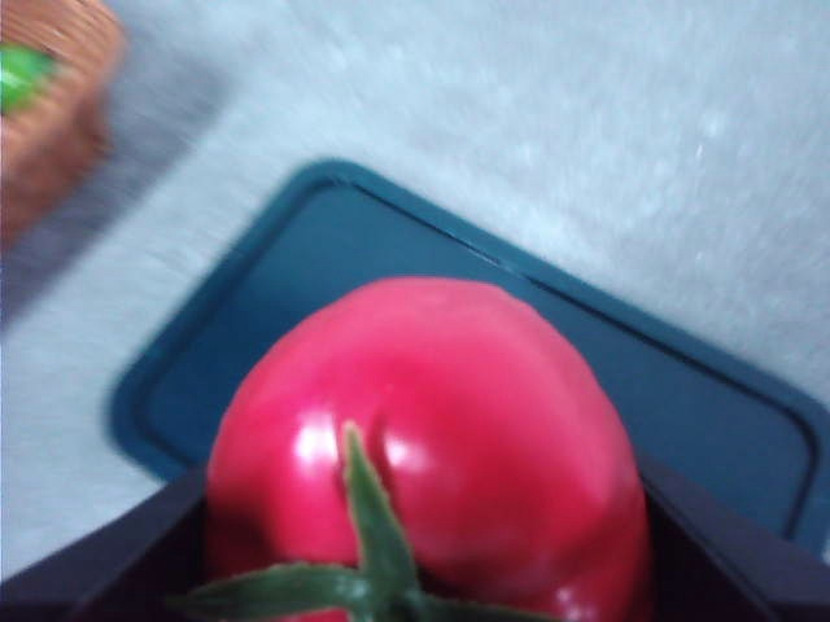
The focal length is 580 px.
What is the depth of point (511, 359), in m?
0.08
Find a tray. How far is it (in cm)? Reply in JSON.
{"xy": [713, 417], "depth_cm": 23.6}
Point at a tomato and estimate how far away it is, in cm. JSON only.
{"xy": [499, 447], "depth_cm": 7.4}
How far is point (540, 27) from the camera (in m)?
0.33
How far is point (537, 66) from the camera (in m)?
0.31
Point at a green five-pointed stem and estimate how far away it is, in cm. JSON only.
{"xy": [379, 592], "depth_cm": 6.7}
